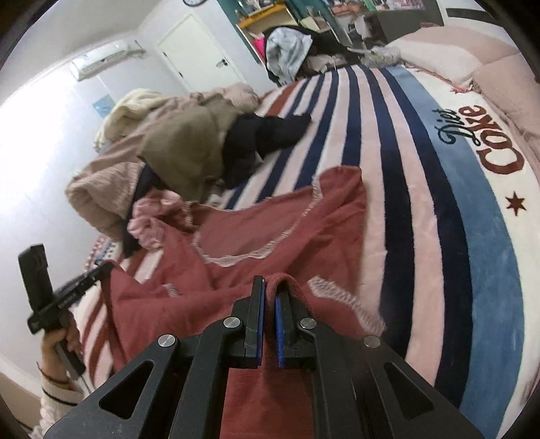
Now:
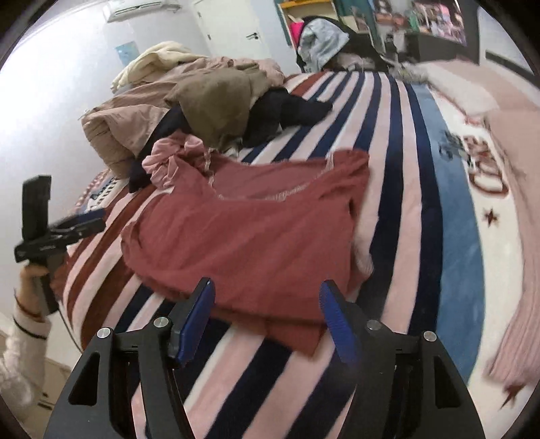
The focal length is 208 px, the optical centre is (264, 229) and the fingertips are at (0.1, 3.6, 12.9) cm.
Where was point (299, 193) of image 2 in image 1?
[287, 240]
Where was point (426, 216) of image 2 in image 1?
[443, 228]
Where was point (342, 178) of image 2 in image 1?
[334, 208]
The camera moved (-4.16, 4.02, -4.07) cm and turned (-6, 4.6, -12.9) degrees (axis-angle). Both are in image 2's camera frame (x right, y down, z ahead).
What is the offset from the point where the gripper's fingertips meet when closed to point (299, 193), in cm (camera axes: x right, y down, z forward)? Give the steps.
Same point in image 1: (287, 240)
Lens distortion: small
Without the rotation = (287, 240) rotated by (6, -4.6, 12.9) degrees = (270, 221)
Disparity in x = 270 − 299 = -29 px
Pixels from centre = 270 − 264 = 6 px
Depth = (focal length × move right − pixels from centre × move ahead) ÷ disparity = (208 × (-4.16) − 6 × (-4.07)) ÷ (-29) = (-865.28 − (-24.42)) ÷ (-29) = -840.86 ÷ (-29) = 29.0 cm
Right of the camera = (x − centre x) × depth ÷ focal length = (299 − 264) × 29.0 ÷ 208 = 4.9 cm
Down from the camera = (y − centre y) × depth ÷ focal length = (193 − 229) × 29.0 ÷ 208 = -5.0 cm
From the fingertips = (right, down, depth) − fingertips = (4.9, -5.0, 29.0) − (0.1, 3.6, 12.9) = (4.8, -8.6, 16.1) cm
Would the fingertips close on that exact spot? no
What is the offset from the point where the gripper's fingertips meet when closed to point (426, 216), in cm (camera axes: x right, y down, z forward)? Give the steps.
Same point in image 1: (443, 228)
Lens distortion: too large to triangulate
Depth by eye ≈ 21.1 cm
Right of the camera ≈ 21.0 cm
Down from the camera ≈ -1.7 cm
From the fingertips = (right, down, depth) − fingertips = (21.0, -1.7, 21.1) − (0.1, 3.6, 12.9) = (20.9, -5.3, 8.2) cm
Would the fingertips close on that exact spot? no
